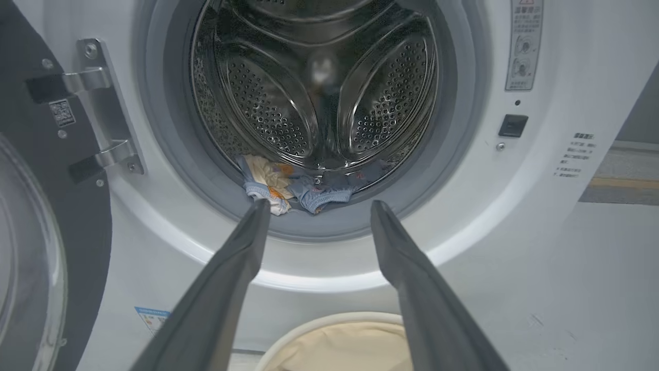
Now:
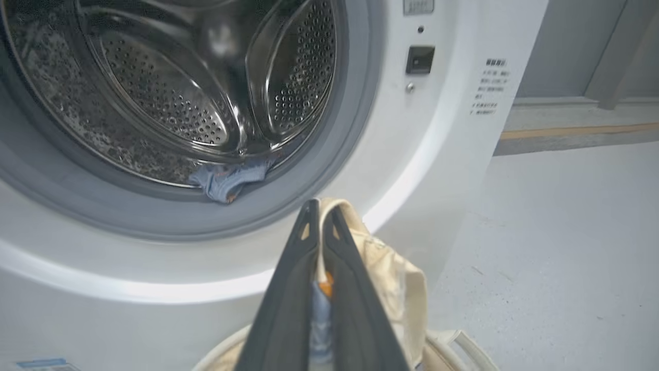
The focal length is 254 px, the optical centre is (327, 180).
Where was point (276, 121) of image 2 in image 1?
[354, 142]
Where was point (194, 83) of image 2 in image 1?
[292, 102]
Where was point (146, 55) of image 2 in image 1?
[259, 78]
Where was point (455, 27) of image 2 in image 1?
[550, 102]
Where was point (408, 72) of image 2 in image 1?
[500, 134]
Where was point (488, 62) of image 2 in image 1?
[576, 135]
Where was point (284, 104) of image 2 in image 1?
[365, 128]
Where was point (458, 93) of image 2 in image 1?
[545, 157]
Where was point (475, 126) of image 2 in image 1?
[557, 186]
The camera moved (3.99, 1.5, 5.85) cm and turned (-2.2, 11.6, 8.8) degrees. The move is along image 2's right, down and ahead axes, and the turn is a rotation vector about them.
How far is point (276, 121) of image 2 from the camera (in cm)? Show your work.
In image 1: (354, 142)
Lens distortion: small
Without the rotation = (354, 142) rotated by (2.2, -11.6, -8.8) degrees = (296, 132)
Shift in x = 296 − 276 = 20 px
Pixels from centre = 296 − 327 = -31 px
Depth = (focal length × move right − pixels from centre × move ahead) / shift = (254 × 3.99 − (-31) × 5.85) / 20 = (1013.46 − (-181.35)) / 20 = 1194.81 / 20 = 59.7 cm
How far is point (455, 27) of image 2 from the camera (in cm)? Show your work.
In image 1: (550, 102)
Lens distortion: too large to triangulate
Depth ≈ 19.7 cm
